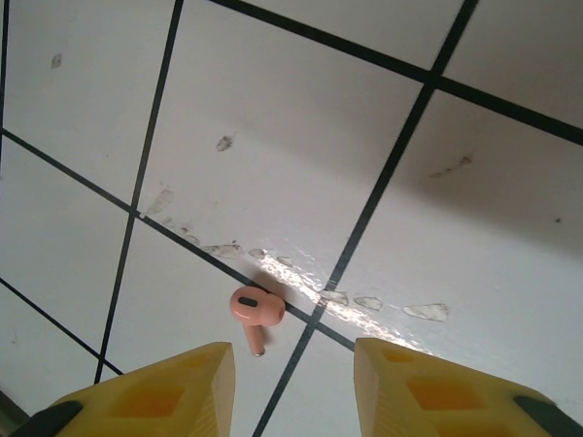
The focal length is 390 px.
Of the white tiled table near (440, 224) and the loose earbud near (254, 310), the one farther from the camera is the loose earbud.
In the depth comparison of the spot at pixel (43, 134) and the spot at pixel (472, 196), the closer one is the spot at pixel (472, 196).
From the viewpoint of this photo, the spot at pixel (553, 387) is 12.7 cm away.
Measured from the camera, the spot at pixel (513, 220) is 12.0 cm away.
The spot at pixel (523, 317) has a depth from the camera of 12.5 cm.
From the viewpoint of this photo, the spot at pixel (397, 204) is 13.2 cm away.
